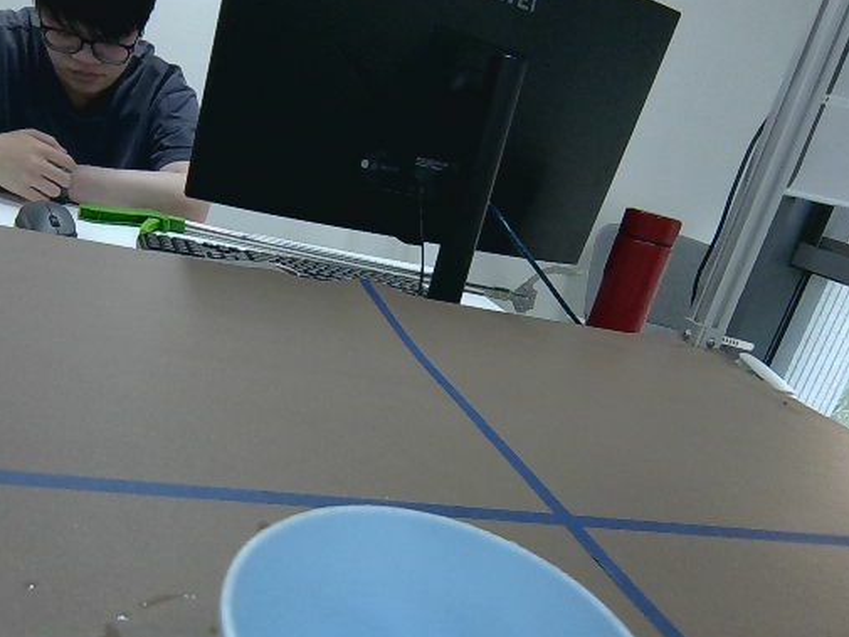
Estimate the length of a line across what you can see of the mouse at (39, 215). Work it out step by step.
Physical size ≈ 7.1 cm
Endpoints: (18, 212), (73, 221)
Apparent size = √((73 - 18)² + (221 - 212)²) = 56 px
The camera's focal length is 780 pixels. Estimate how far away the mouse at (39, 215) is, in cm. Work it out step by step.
Distance = focal length · physical size / apparent size = 780 · 7.1 / 56 = 98.9 cm
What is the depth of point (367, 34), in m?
0.752
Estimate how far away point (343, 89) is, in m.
0.770
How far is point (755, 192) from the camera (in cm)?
76.6
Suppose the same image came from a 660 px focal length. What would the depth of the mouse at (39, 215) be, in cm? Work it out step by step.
Distance = focal length · physical size / apparent size = 660 · 7.1 / 56 = 83.7 cm
